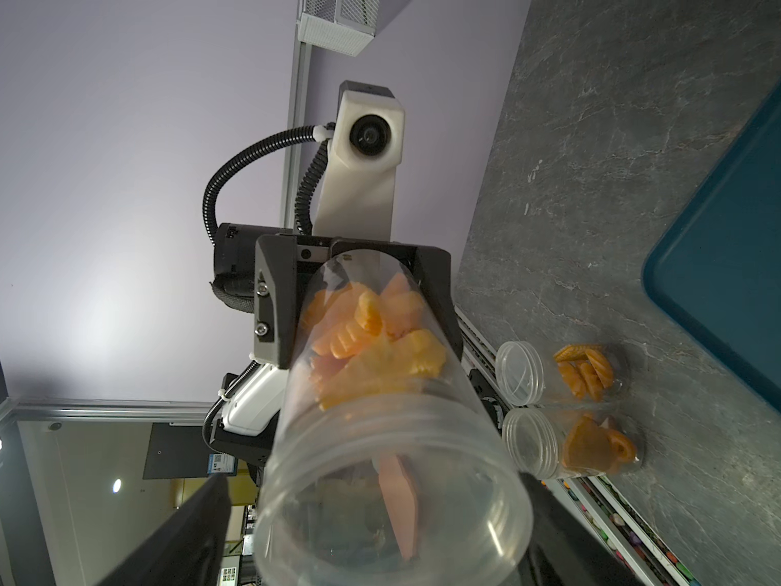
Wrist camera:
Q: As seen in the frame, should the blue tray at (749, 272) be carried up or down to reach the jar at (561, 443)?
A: down
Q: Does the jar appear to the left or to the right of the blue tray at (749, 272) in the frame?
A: left
